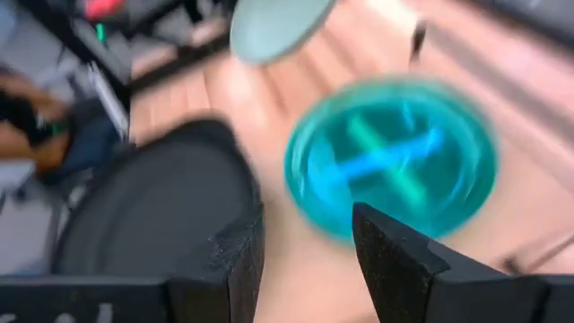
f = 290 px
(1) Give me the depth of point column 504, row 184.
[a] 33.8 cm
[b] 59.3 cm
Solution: a
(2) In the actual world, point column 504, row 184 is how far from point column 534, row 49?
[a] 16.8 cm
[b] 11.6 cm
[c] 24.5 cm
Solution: c
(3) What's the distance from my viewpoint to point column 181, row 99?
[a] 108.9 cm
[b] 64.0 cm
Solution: b
